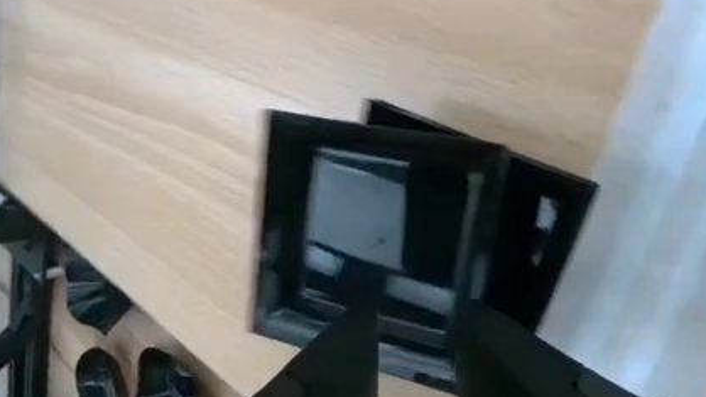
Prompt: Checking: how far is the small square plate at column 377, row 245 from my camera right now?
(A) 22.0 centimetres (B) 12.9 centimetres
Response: B

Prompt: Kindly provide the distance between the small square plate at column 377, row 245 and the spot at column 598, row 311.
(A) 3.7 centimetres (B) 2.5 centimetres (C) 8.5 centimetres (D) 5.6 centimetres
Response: D

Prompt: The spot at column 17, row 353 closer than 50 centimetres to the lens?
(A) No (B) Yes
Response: A

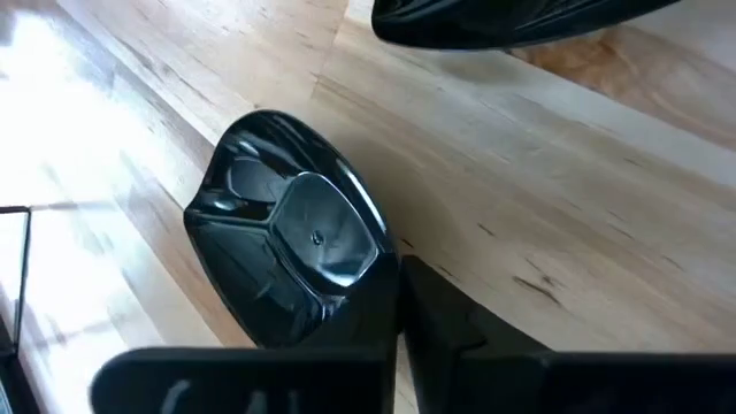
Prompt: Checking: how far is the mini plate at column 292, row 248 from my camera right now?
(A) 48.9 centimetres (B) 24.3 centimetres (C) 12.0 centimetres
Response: C

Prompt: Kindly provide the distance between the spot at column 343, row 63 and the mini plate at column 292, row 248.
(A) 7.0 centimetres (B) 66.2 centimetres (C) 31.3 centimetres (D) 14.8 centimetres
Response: A

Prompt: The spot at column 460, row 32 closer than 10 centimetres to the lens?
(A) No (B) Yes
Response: B

